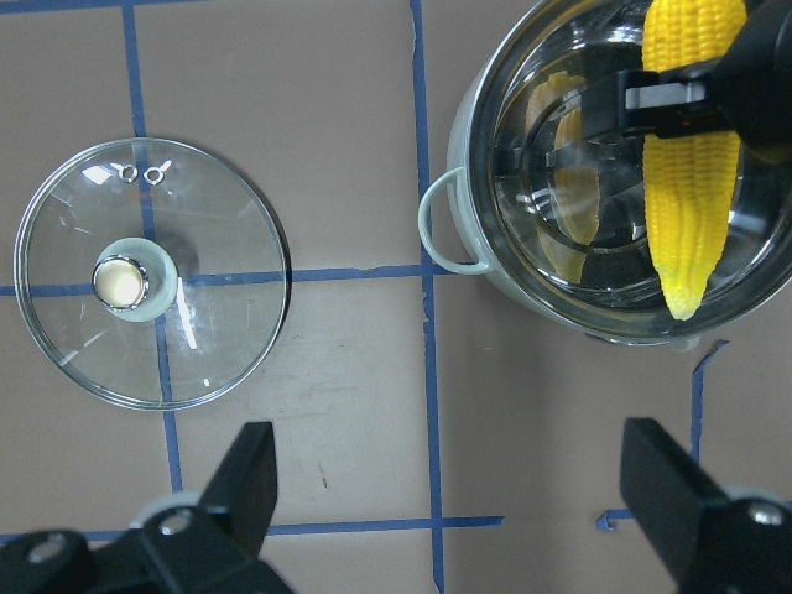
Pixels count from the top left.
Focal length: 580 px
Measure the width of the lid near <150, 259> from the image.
23.7 centimetres
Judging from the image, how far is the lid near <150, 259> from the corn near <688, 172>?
38.5 centimetres
